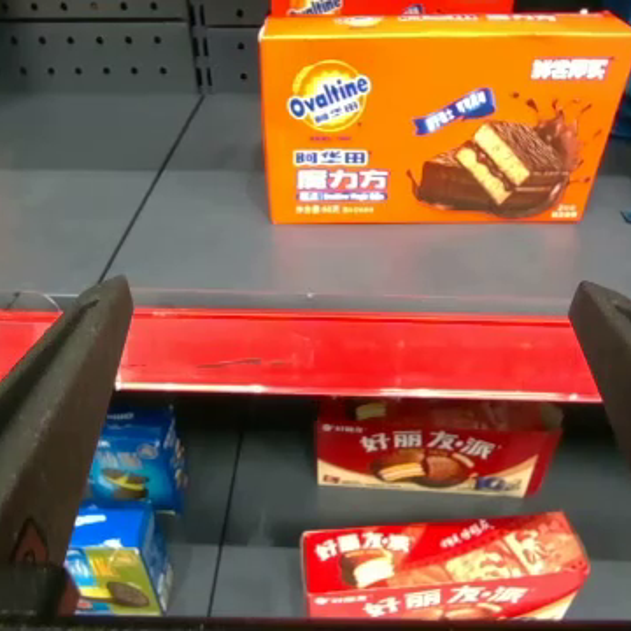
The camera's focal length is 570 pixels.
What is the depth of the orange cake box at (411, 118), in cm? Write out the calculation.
True size ≈ 17.0 cm
Edges: (263, 118), (612, 118)
Apparent size = 612 - 263 = 349 px
Depth = focal length · true size / apparent size = 570 · 17.0 / 349 = 27.8 cm
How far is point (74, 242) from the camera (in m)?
0.306
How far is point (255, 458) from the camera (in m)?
0.673
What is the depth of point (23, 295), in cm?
27.3
